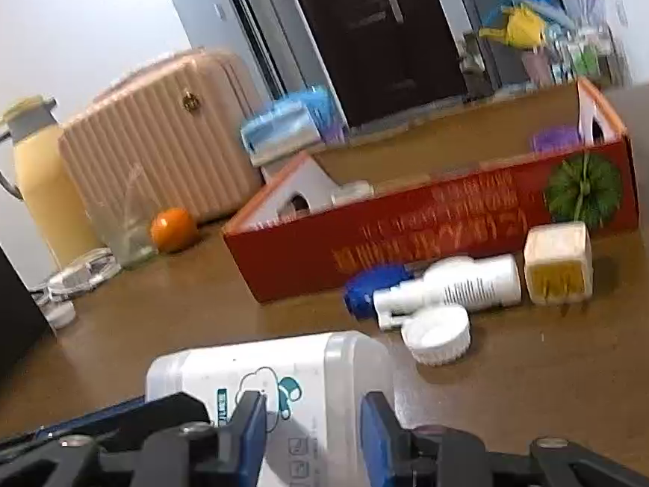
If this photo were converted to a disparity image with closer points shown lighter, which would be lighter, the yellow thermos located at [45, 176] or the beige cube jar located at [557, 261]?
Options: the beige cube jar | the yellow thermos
the beige cube jar
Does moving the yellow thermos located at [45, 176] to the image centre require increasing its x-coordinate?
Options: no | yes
yes
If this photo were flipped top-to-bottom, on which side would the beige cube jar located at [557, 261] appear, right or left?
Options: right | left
right
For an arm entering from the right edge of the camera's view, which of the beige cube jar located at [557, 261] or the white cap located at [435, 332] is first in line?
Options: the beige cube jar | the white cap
the beige cube jar
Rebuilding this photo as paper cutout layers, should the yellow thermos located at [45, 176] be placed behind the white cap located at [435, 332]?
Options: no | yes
yes
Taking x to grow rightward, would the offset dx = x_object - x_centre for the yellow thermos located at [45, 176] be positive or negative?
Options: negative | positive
negative
